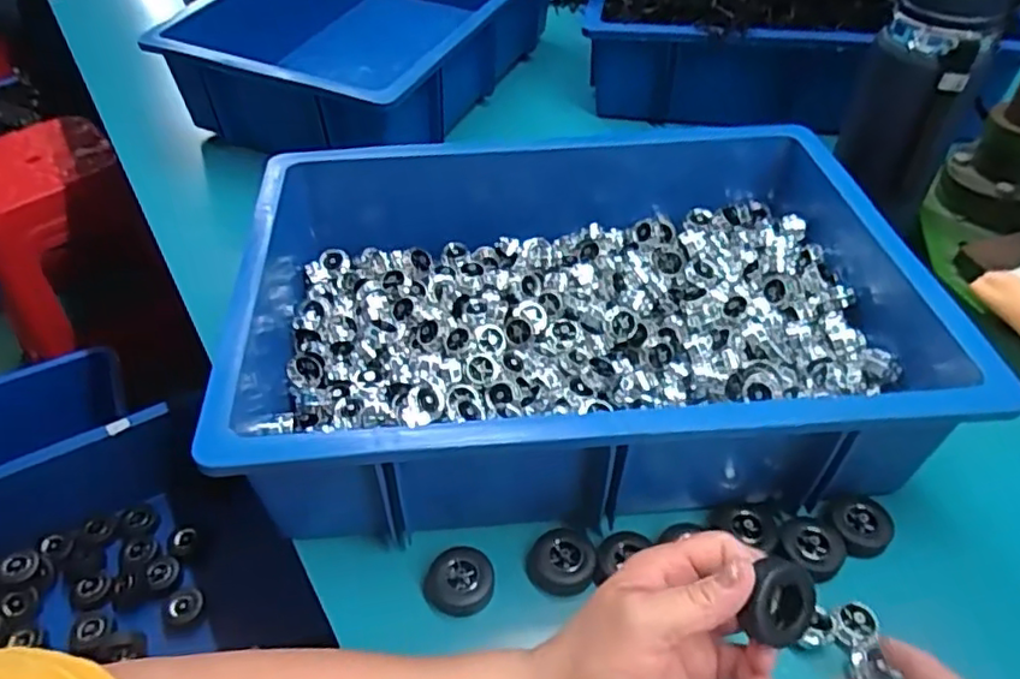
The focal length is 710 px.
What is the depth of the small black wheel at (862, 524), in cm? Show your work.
Opposite edges: (833, 525), (894, 525)
Physical span ≈ 3.8 cm
Span in the image = 894 - 833 = 61 px
Depth = focal length · physical span / span in the image = 710 · 3.8 / 61 = 44.2 cm
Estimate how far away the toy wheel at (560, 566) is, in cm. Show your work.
Opposite edges: (525, 564), (596, 564)
Physical span ≈ 4.2 cm
Span in the image = 596 - 525 = 71 px
Depth = focal length · physical span / span in the image = 710 · 4.2 / 71 = 42.0 cm
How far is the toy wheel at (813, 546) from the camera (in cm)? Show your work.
Opposite edges: (783, 522), (839, 570)
Physical span ≈ 4.4 cm
Span in the image = √((839 - 783)² + (570 - 522)²) = 74 px
Depth = focal length · physical span / span in the image = 710 · 4.4 / 74 = 42.2 cm
